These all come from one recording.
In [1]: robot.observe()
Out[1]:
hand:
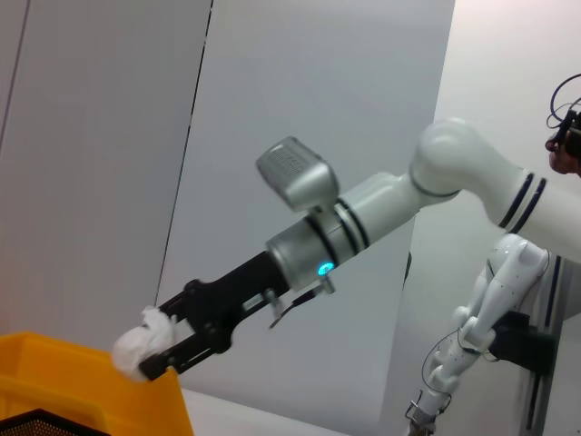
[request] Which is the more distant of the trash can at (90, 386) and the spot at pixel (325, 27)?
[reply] the spot at pixel (325, 27)
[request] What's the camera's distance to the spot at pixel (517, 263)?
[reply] 182.1 centimeters
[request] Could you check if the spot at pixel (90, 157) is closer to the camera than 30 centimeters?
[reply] no
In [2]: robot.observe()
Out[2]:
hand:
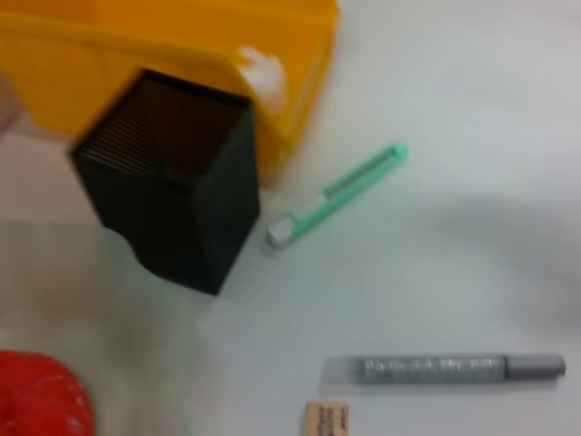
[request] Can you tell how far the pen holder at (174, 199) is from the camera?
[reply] 28.2 centimeters
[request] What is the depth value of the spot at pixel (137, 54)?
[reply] 33.9 centimeters
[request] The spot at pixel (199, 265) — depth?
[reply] 33.1 centimeters
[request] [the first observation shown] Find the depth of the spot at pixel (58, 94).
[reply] 61.4 centimeters
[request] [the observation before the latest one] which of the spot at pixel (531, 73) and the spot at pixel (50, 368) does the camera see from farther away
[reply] the spot at pixel (531, 73)
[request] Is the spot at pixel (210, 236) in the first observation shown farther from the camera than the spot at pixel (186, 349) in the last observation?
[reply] yes
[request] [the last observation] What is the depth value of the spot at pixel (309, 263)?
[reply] 37.4 centimeters
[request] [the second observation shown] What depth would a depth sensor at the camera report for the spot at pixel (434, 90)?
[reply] 47.5 centimeters
